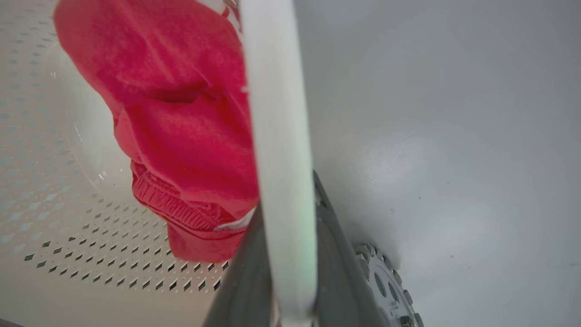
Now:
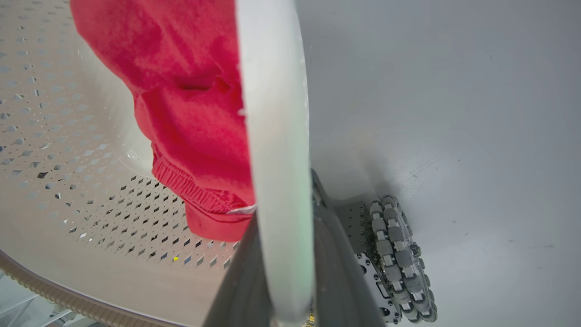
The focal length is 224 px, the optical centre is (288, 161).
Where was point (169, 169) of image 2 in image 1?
moved
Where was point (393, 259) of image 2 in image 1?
out of view
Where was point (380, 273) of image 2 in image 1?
out of view
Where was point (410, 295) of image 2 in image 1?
out of view
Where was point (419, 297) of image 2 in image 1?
out of view
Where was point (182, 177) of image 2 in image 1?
moved
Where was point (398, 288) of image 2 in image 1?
out of view
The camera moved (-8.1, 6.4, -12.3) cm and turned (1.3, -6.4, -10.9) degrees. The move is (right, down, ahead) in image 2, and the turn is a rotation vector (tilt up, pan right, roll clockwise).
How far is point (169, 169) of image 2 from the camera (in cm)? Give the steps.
Same point in image 1: it moved, so can't triangulate
Depth ≈ 18.0 cm
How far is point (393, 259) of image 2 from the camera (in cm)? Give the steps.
Same point in image 1: out of view, so can't triangulate
Depth ≈ 29.4 cm
